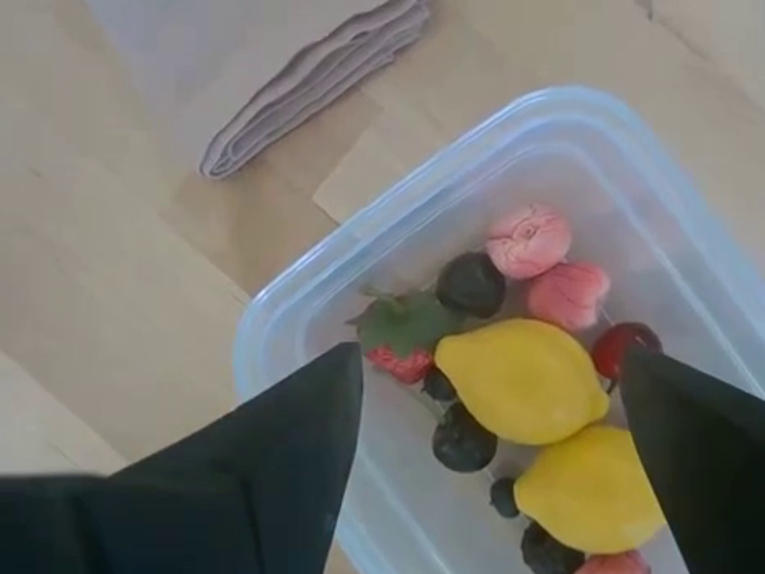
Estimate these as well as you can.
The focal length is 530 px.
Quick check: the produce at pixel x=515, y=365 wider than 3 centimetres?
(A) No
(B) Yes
(B) Yes
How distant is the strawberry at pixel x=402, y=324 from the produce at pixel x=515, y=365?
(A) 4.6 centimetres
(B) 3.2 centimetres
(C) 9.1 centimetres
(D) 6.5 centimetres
(A) 4.6 centimetres
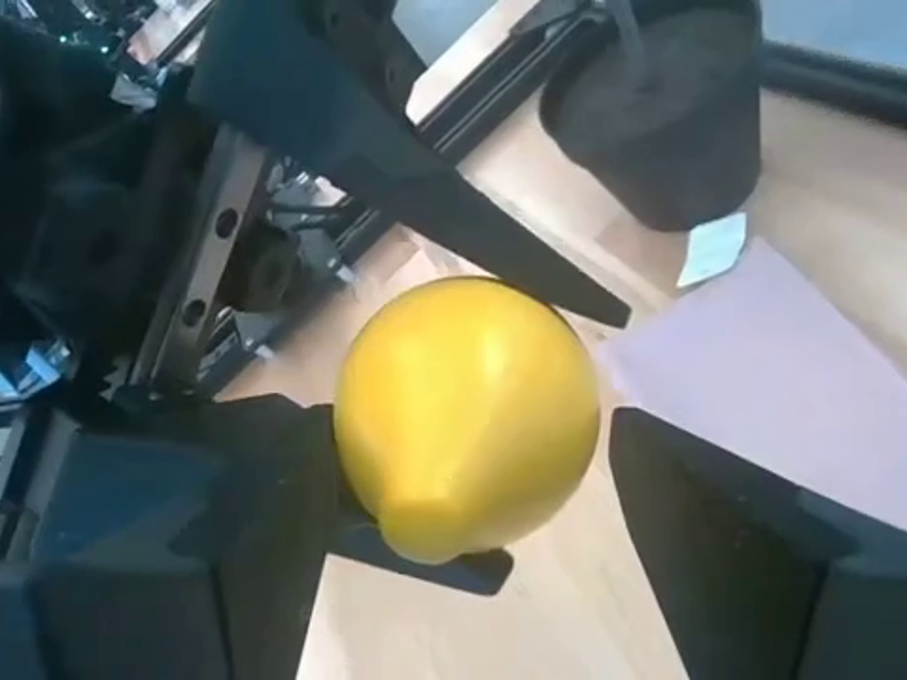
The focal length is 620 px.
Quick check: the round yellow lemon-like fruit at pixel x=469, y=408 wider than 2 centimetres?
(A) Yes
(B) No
(A) Yes
